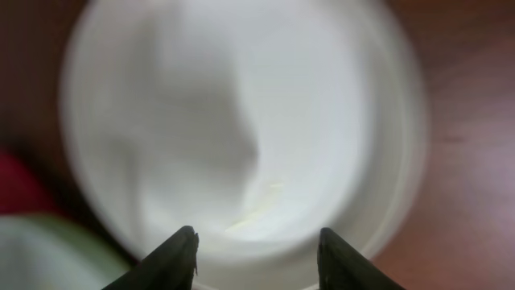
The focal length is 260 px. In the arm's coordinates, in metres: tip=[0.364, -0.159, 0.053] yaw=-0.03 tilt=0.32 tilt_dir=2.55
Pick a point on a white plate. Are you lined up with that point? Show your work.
White plate: at (244, 124)
Spot straight below the gripper: (282, 182)
Error right in the picture ≈ -0.022 m
Error up in the picture ≈ 0.031 m
Picture right, in the arm's axes = (cos(yaw), sin(yaw)) = (cos(-0.03), sin(-0.03)) = (1.000, -0.030)
Picture up, in the arm's axes = (-sin(yaw), cos(yaw)) = (0.030, 1.000)
Move = error right × picture right + error up × picture up = -0.022 × (1.000, -0.030) + 0.031 × (0.030, 1.000) = (-0.021, 0.032) m
New position = tip + move = (0.364, -0.159) + (-0.021, 0.032) = (0.343, -0.127) m
Length of the move = √((-0.021)² + 0.032²) = 0.038 m
Lined up (within 0.02 m)? 0.038 ≥ 0.02, so no
